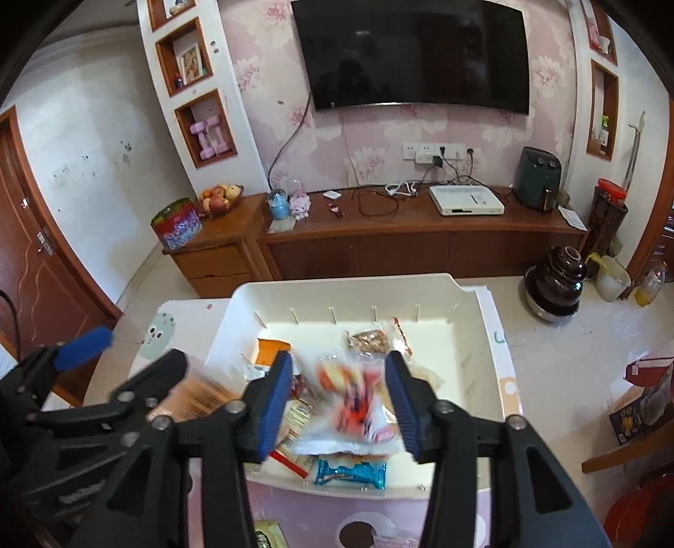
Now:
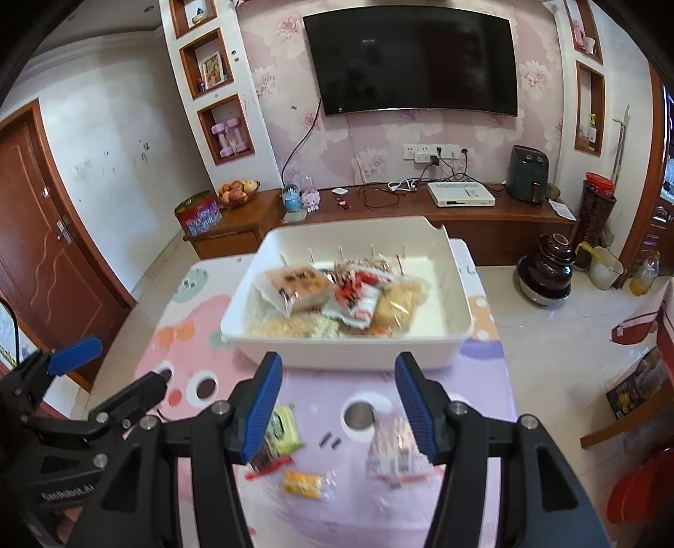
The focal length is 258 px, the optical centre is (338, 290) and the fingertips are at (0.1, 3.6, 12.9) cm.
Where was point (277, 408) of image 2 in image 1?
[263, 527]
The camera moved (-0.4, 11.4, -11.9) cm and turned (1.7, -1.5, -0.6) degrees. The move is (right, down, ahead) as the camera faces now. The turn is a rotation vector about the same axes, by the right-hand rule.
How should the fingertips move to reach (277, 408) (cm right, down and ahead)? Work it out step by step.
Match in image 1: (263, 527)
Lens distortion: too large to triangulate
Depth ≈ 29.7 cm
Right of the camera ≈ -7.7 cm
Down from the camera ≈ 15.0 cm
Offset = (right, down, depth) - fingertips = (-7.7, 15.0, 29.7) - (0.1, 3.6, 12.9) = (-7.8, 11.4, 16.8) cm
Between the fingers? no
